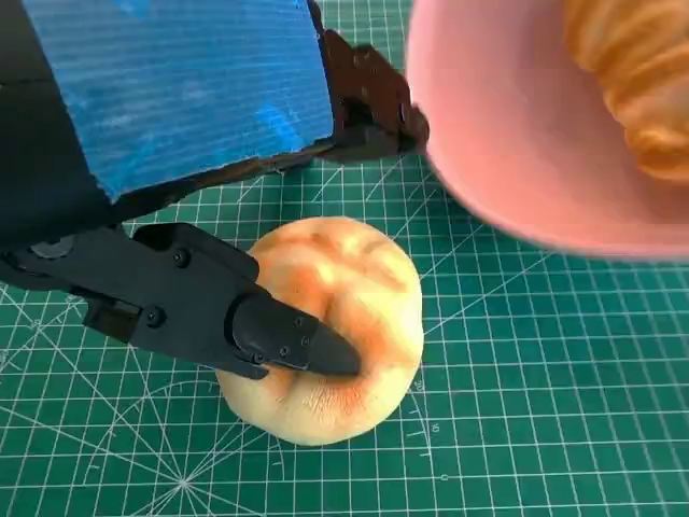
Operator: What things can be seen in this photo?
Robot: A round bun, a pink bowl with a ridged bread item in it, a green cutting mat, and a black gripper with blue tape.
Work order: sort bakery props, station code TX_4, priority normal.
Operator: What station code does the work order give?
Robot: Station code TX_4
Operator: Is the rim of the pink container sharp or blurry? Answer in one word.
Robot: Blurry
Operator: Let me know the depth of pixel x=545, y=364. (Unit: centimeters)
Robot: Roughly 16.0cm
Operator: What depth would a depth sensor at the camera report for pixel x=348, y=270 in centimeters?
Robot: Roughly 13.2cm
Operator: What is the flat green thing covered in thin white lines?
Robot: It is a cutting mat.
